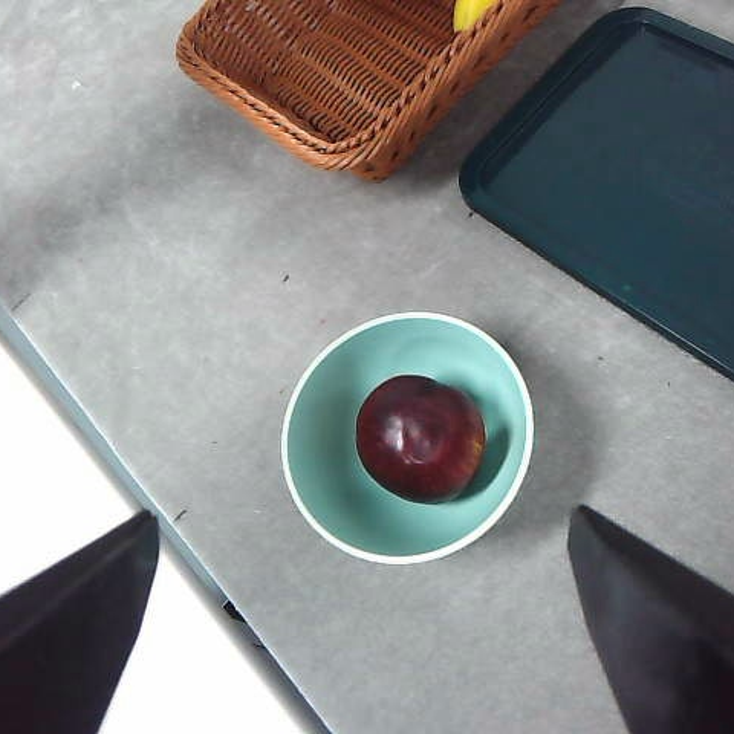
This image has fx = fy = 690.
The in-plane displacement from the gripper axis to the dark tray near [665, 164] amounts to 0.166m right and 0.037m up.
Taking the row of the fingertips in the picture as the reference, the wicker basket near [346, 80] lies above it.
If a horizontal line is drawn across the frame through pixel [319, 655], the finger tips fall above it.
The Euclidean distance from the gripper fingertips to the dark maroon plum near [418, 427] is 0.191m.
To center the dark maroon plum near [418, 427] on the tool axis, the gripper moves 0.024m right and 0.068m down.
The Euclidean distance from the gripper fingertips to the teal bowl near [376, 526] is 0.219m.
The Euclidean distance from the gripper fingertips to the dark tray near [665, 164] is 0.338m.
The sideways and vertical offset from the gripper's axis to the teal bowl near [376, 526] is 0.006m right and 0.123m down.
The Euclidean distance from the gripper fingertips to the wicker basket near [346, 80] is 0.418m.
